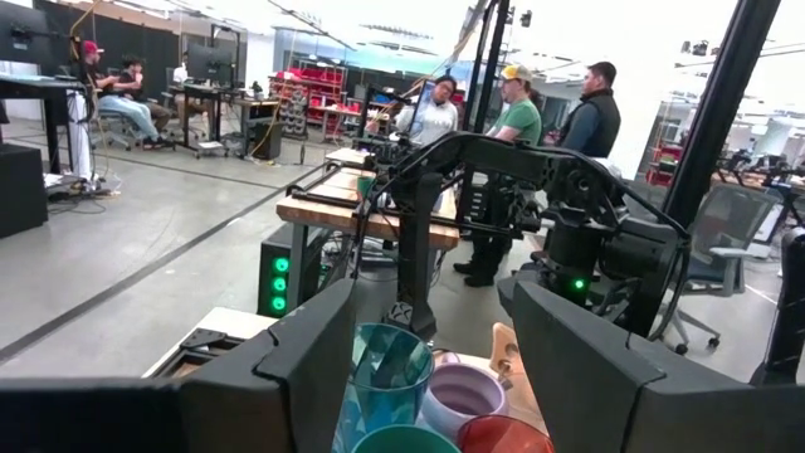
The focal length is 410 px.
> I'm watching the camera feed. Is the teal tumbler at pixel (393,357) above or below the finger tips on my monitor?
The teal tumbler at pixel (393,357) appears below the finger tips in the image.
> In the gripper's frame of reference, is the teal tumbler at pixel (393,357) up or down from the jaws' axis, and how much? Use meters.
The gripper should go 0.181m down.
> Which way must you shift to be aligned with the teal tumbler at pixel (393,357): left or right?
My answer: left.
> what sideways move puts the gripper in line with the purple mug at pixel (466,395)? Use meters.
For the purple mug at pixel (466,395): 0.051m right.
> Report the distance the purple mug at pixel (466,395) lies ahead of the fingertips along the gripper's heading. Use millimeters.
Roughly 235mm.
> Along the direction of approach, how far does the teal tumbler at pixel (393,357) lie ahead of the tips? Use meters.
0.212m in the pointing direction.
